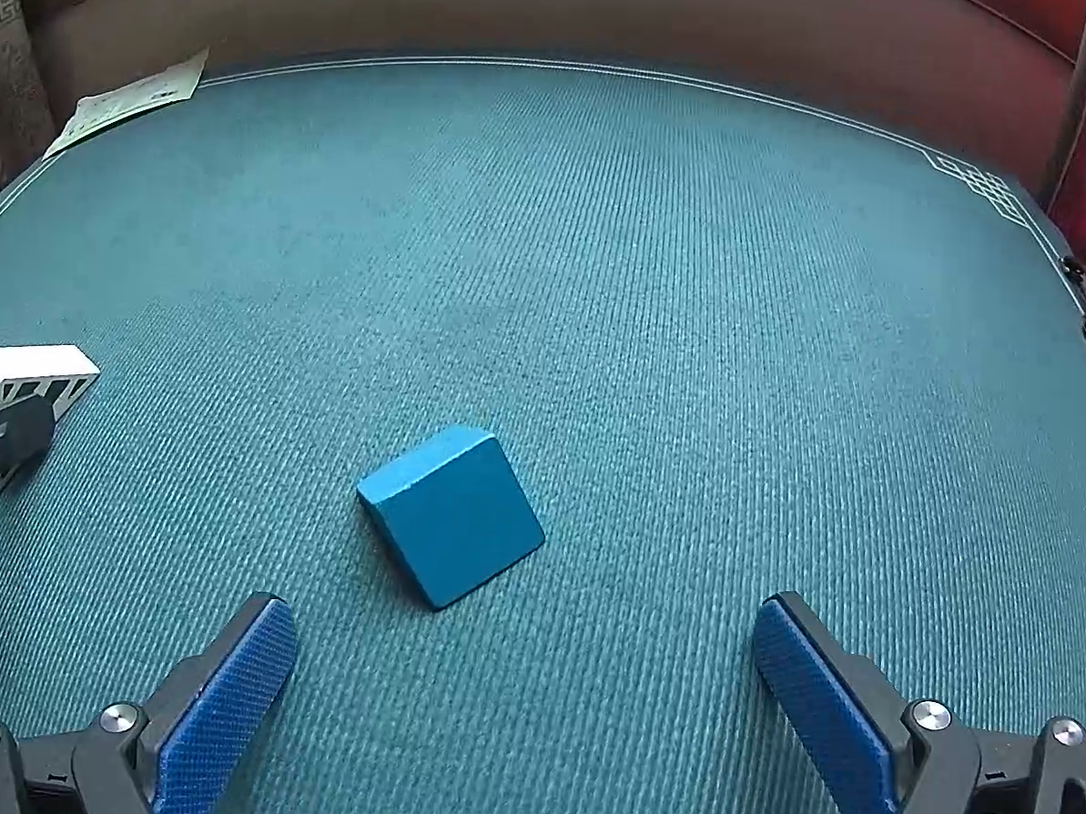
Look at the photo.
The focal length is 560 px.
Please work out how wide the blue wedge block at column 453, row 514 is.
30 mm
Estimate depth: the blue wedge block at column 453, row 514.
114 mm
